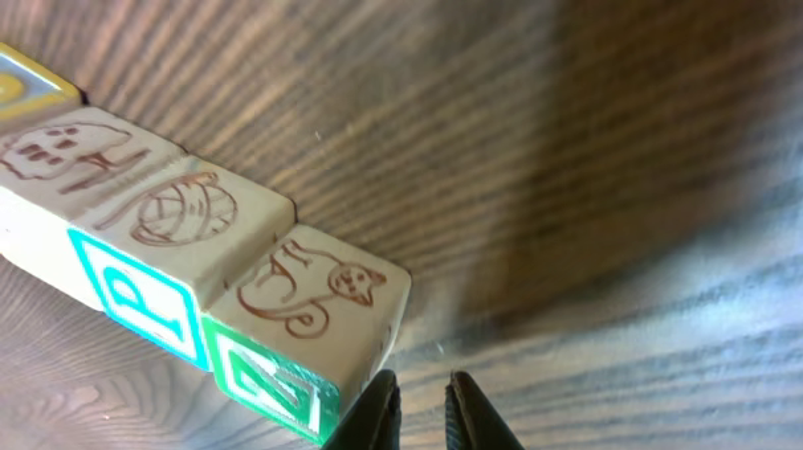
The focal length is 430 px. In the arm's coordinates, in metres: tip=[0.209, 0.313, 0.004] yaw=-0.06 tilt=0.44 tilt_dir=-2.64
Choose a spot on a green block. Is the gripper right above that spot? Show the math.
Green block: pixel (263, 379)
Spot straight below the gripper: (440, 346)
Offset right in the picture ~ -0.026 m
Offset up in the picture ~ 0.013 m (measured parallel to the ground, though from here the point appears below the landing spot)
Picture right, in the arm's axes = (cos(yaw), sin(yaw)) = (cos(-0.06), sin(-0.06)) = (0.998, -0.060)
Picture up, in the arm's axes = (-sin(yaw), cos(yaw)) = (0.060, 0.998)
Move = offset right * picture right + offset up * picture up = -0.026 * (0.998, -0.060) + 0.013 * (0.060, 0.998) = (-0.025, 0.015) m
New position = tip + move = (0.209, 0.313) + (-0.025, 0.015) = (0.184, 0.328) m
Length of the move = sqrt((-0.025)**2 + 0.015**2) = 0.029 m
Lined up (within 0.02 m)? 0.029 >= 0.02, so no
